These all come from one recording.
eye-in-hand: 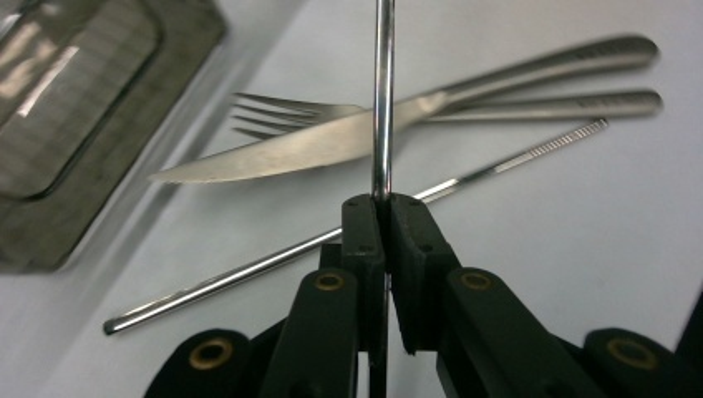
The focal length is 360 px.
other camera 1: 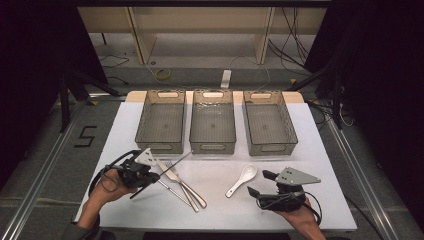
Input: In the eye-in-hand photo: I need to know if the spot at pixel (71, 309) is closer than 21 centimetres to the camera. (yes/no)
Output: yes
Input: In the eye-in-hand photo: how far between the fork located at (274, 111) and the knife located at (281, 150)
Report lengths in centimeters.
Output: approximately 3.4 centimetres
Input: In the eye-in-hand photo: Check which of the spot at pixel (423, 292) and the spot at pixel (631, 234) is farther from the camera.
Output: the spot at pixel (631, 234)
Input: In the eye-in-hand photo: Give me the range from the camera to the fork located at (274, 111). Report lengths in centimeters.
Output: approximately 17.4 centimetres
